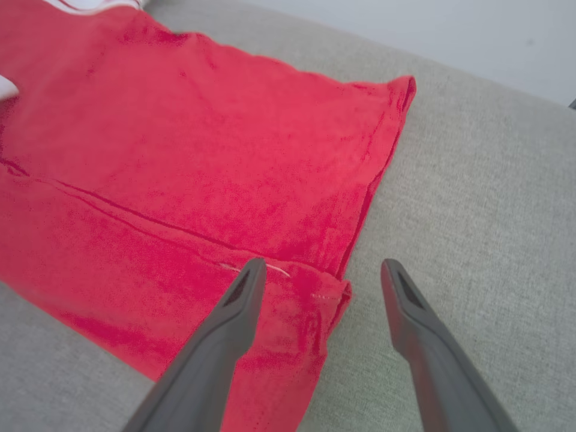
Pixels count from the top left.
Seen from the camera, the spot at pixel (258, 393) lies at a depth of 14.5 cm.
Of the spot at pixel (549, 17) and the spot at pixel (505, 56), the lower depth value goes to the spot at pixel (549, 17).
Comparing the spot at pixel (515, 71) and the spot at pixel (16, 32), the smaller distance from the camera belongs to the spot at pixel (16, 32).
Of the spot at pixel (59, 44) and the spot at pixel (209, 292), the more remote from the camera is the spot at pixel (59, 44).
